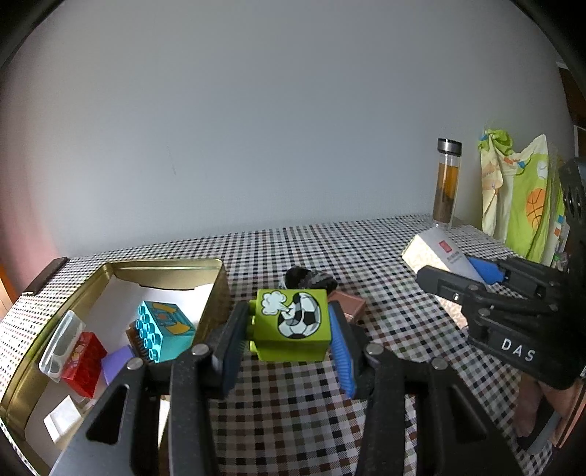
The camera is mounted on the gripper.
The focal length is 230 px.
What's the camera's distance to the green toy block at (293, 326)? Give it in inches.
~4.1 inches
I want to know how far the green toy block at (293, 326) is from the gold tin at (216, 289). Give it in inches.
~4.7 inches
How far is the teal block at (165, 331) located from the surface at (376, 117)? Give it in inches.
~20.0 inches
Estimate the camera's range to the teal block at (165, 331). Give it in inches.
~5.6 inches
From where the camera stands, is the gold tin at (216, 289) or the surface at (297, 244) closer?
The gold tin at (216, 289)
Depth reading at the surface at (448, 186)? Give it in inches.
~15.6 inches
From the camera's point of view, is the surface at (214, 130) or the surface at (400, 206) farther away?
The surface at (400, 206)
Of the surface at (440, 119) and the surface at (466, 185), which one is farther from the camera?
The surface at (466, 185)
